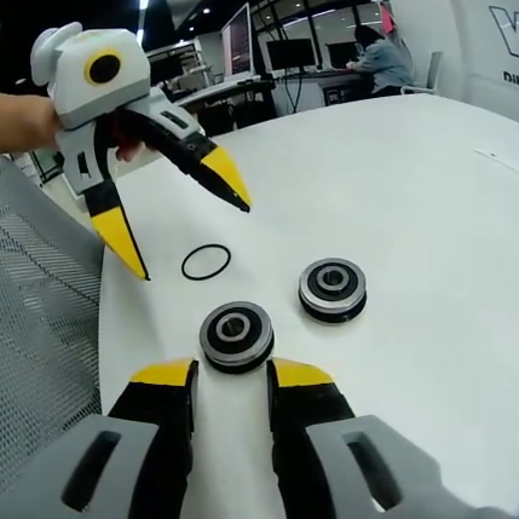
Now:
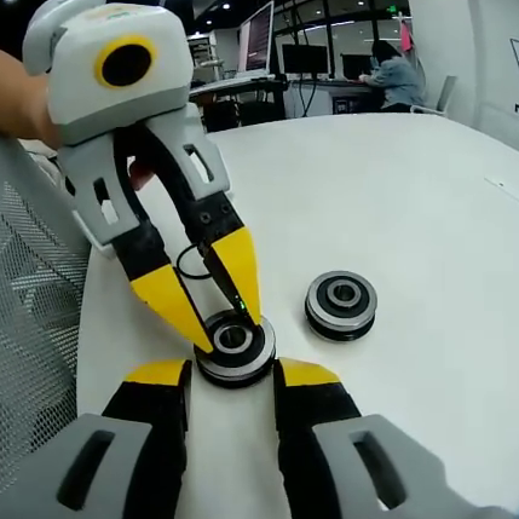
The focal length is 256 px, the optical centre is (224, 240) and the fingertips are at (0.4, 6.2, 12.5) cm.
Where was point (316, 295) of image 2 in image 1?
[307, 283]
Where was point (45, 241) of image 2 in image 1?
[58, 261]
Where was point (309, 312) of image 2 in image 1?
[301, 298]
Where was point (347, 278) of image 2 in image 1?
[336, 264]
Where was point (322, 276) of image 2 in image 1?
[312, 265]
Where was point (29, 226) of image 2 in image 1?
[41, 249]
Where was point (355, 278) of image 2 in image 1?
[343, 264]
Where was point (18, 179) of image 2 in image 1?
[26, 205]
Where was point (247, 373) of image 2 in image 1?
[247, 357]
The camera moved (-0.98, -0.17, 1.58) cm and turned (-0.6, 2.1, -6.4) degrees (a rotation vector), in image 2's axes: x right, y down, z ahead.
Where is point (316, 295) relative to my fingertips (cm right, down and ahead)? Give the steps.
Match in image 1: (307, 283)
Lens distortion: too large to triangulate
Estimated depth ≈ 13.4 cm
Right of the camera ≈ 5.1 cm
Down from the camera ≈ 3.1 cm
Offset = (right, down, depth) - fingertips = (5.1, 3.1, 13.4) - (0.4, 6.2, 12.5) = (4.7, -3.1, 0.9) cm
Between the fingers? no
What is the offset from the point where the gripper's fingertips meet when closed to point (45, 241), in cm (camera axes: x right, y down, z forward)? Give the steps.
Match in image 1: (58, 261)
Lens distortion: too large to triangulate
Estimated depth ≈ 20.7 cm
Right of the camera ≈ -17.6 cm
Down from the camera ≈ 0.1 cm
Offset = (right, down, depth) - fingertips = (-17.6, 0.1, 20.7) - (0.4, 6.2, 12.5) = (-18.0, -6.1, 8.2) cm
Between the fingers? no
